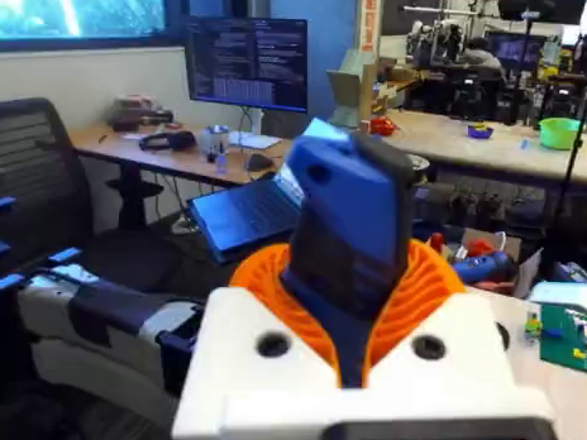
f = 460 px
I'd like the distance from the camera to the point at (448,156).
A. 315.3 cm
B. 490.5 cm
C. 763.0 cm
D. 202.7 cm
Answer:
D.
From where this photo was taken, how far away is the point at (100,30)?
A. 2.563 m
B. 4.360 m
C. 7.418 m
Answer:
A.
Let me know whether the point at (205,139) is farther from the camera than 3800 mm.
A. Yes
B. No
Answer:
B.
